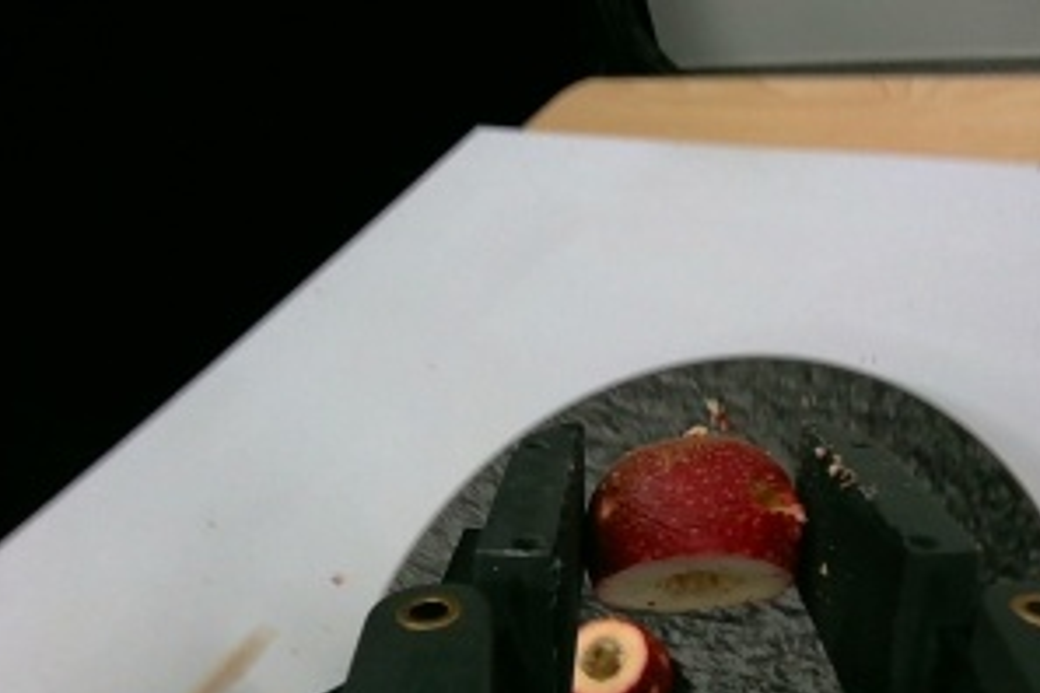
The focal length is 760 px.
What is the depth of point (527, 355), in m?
0.36
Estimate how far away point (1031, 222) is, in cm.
28.2
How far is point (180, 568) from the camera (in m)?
0.37
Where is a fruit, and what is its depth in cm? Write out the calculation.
Location: (695, 505)
Edge pixels: (590, 519), (803, 519)
Size in the image = 803 - 590 = 213 px
Real size ≈ 2.6 cm
Depth = focal length · real size / size in the image = 760 · 2.6 / 213 = 9.3 cm
